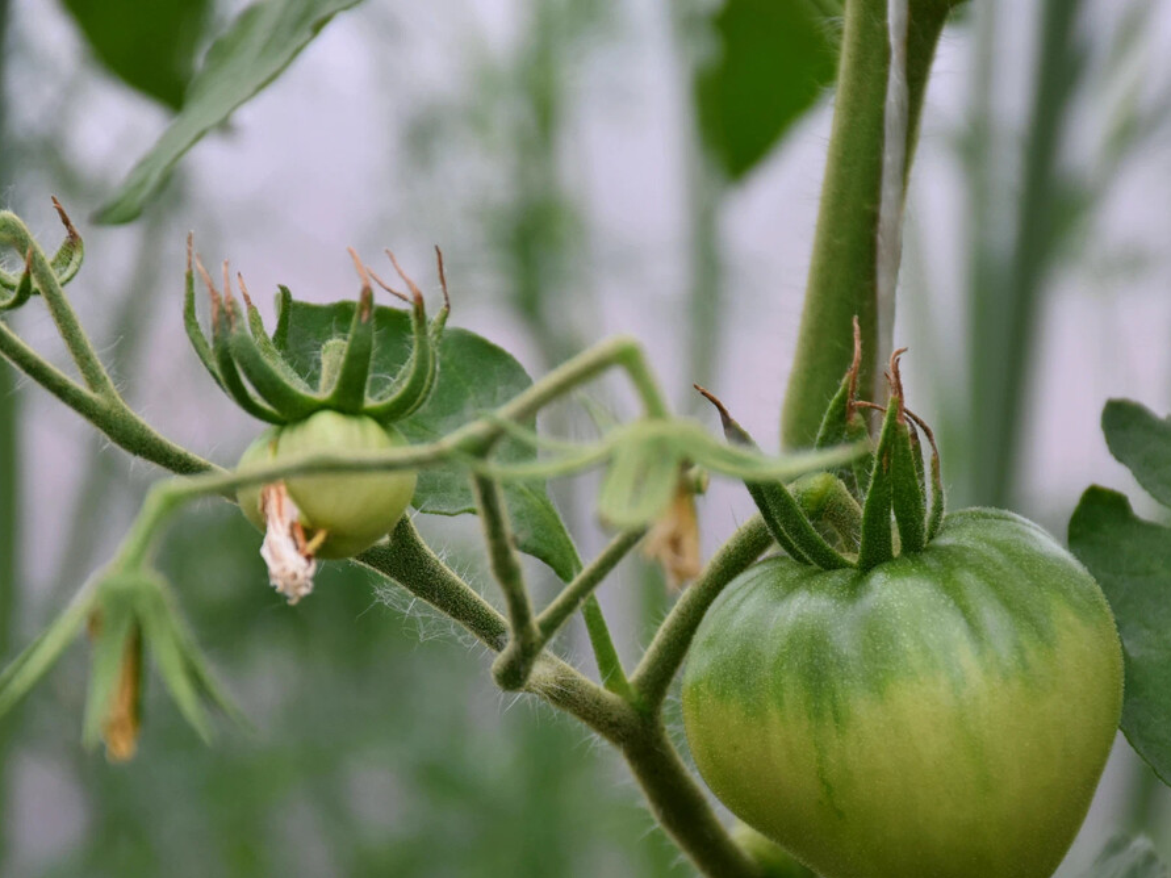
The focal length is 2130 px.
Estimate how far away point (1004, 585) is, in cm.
24.6
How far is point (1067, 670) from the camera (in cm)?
24.5
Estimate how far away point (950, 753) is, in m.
0.240
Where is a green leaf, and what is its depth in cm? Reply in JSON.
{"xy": [446, 413], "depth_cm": 29.4}
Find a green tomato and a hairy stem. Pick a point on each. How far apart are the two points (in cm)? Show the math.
Green tomato: at (912, 713), depth ≈ 24.1 cm
Hairy stem: at (41, 367), depth ≈ 24.6 cm
Gap in the image plane ≈ 10.7 cm
Depth gap = 24.6 - 24.1 = 0.5 cm
Total distance = sqrt(gap in the image plane^2 + depth gap^2) = sqrt(10.7^2 + 0.5^2) = 10.7 cm
